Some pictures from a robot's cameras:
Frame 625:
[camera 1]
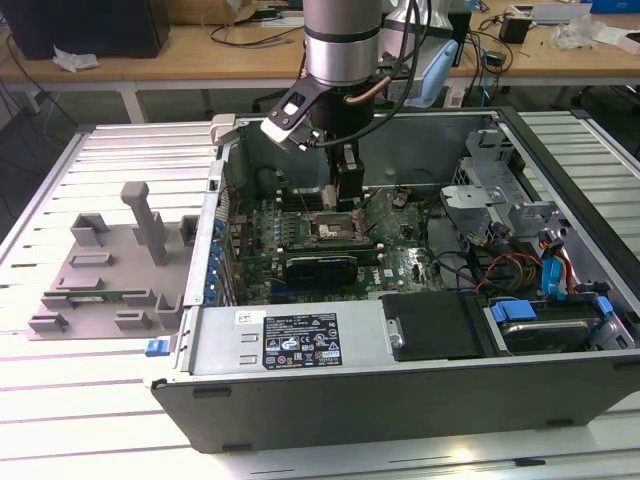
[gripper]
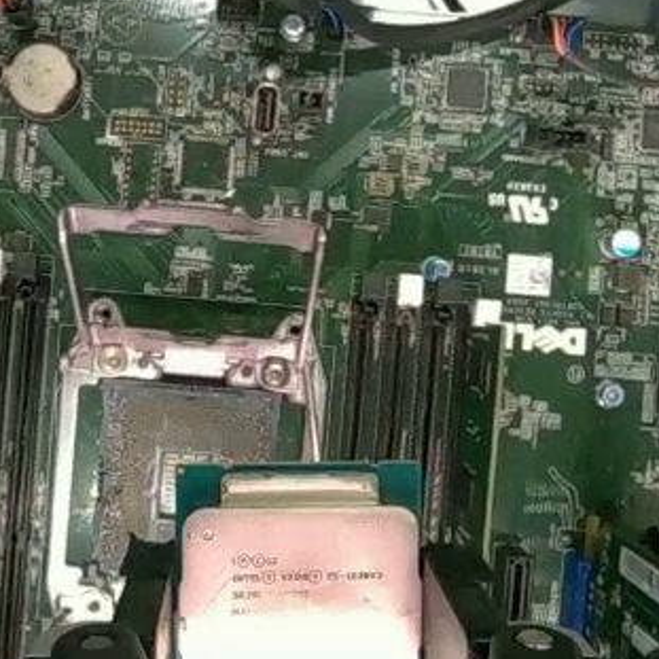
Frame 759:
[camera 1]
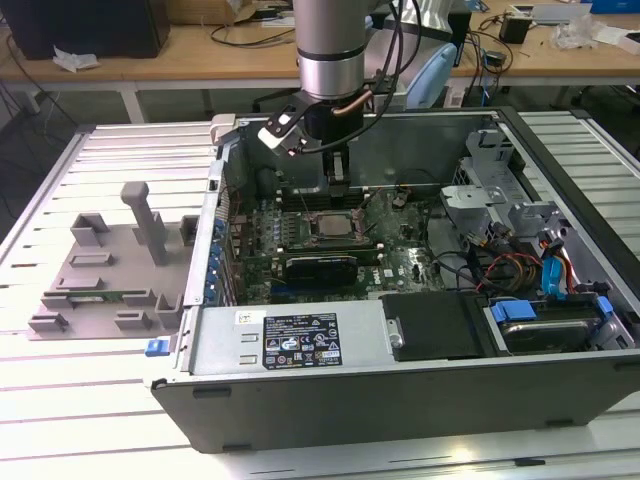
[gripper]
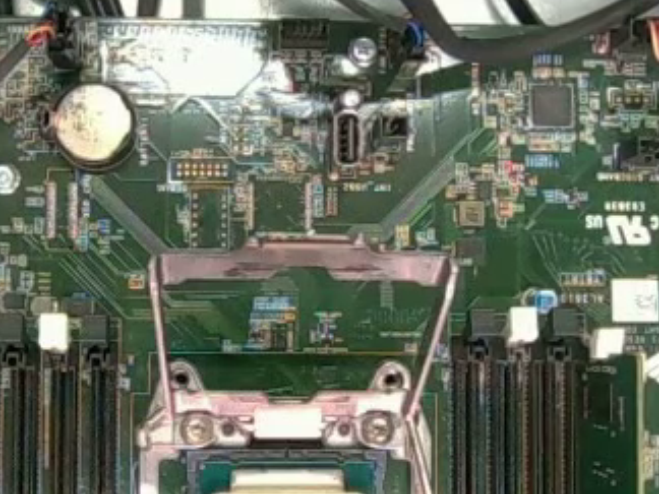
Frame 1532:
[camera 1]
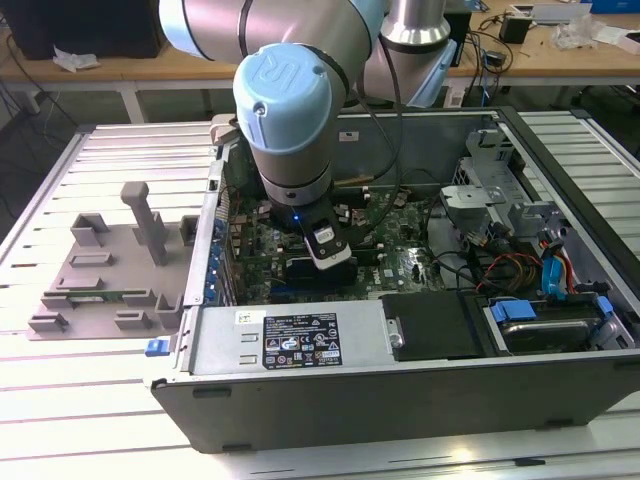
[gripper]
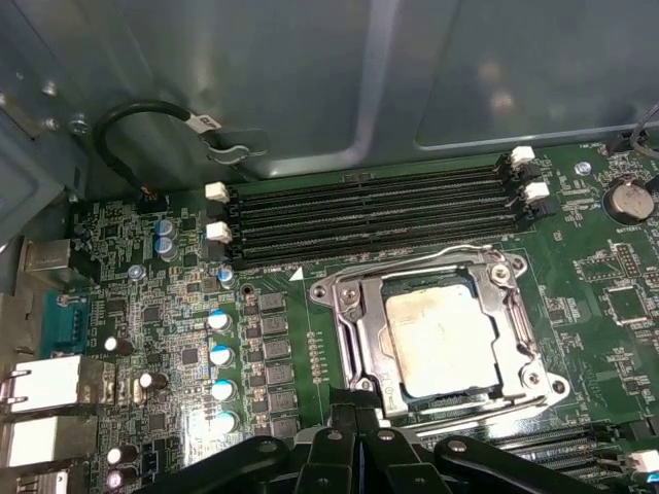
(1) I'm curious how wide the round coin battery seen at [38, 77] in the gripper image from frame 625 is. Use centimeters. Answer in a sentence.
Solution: The round coin battery seen at [38, 77] in the gripper image from frame 625 is approximately 2.3 cm in width.
